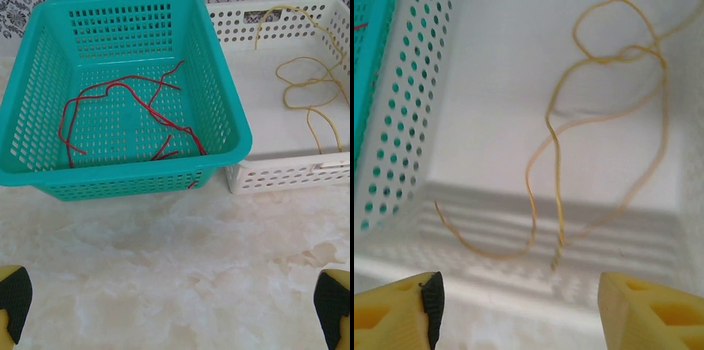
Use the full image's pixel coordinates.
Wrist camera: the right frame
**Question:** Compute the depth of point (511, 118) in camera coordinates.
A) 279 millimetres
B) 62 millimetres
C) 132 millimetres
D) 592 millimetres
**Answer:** A) 279 millimetres

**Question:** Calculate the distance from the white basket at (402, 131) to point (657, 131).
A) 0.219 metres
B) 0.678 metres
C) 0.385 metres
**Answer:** A) 0.219 metres

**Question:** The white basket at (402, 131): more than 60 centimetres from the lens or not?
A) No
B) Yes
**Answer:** A) No

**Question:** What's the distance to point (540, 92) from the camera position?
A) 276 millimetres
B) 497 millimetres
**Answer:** A) 276 millimetres

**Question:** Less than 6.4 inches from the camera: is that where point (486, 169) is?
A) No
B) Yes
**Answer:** A) No

